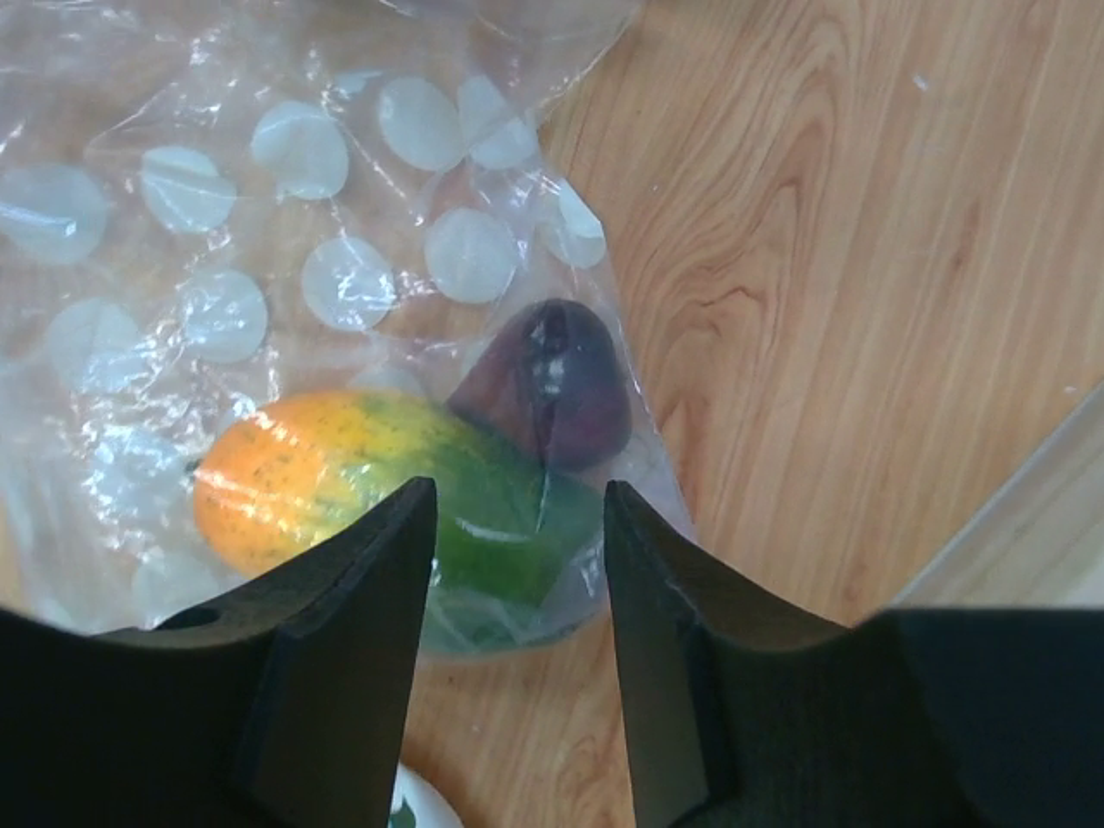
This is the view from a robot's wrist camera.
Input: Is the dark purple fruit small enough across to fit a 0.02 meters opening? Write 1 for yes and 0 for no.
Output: 0
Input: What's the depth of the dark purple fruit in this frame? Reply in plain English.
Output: The depth of the dark purple fruit is 0.186 meters.
